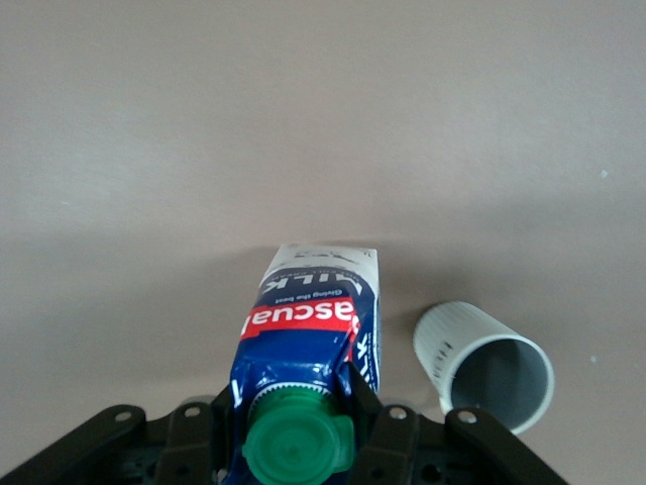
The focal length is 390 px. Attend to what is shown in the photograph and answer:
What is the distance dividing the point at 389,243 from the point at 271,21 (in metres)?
0.22

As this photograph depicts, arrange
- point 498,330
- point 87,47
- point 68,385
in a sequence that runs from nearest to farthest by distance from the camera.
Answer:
point 498,330
point 87,47
point 68,385

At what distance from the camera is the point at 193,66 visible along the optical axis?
1.100 ft

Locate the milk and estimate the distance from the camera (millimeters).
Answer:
[313,322], 143 millimeters

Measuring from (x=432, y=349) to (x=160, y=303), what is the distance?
0.815ft

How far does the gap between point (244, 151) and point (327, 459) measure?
0.28 metres

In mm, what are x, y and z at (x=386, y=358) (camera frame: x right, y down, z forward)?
(59, 109, 383)

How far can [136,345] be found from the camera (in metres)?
0.37

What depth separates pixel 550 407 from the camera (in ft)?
1.31

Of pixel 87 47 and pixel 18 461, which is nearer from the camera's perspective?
pixel 87 47

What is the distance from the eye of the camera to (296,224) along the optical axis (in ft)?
1.18

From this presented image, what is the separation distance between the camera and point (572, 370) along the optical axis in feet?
1.30

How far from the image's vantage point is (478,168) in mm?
360

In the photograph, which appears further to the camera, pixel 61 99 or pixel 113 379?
pixel 113 379

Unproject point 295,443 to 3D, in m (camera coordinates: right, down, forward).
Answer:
(-0.009, 0.059, 0.118)

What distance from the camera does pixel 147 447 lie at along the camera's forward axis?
0.10 m

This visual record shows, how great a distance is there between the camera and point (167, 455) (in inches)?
3.53

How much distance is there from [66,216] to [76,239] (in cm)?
2.2
